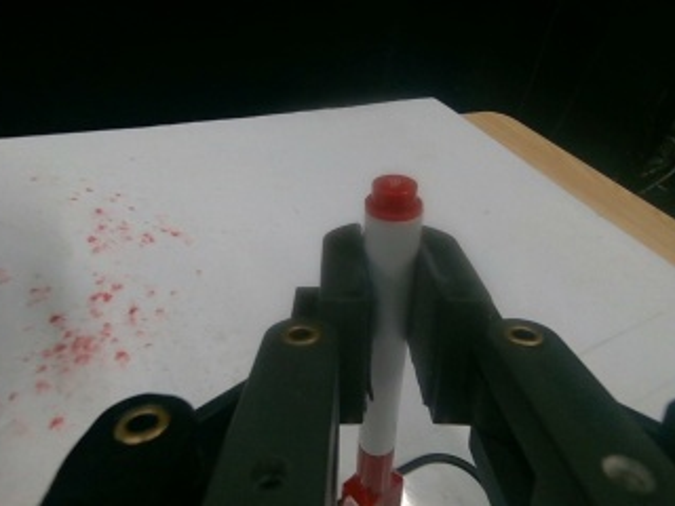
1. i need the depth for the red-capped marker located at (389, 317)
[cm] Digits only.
9.5
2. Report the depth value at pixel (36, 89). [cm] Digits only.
58.7
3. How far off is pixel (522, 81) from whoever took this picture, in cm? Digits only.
121.3
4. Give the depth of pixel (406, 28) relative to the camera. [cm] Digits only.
98.7
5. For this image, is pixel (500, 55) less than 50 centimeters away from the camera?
no
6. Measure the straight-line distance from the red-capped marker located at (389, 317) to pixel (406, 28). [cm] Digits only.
103.2
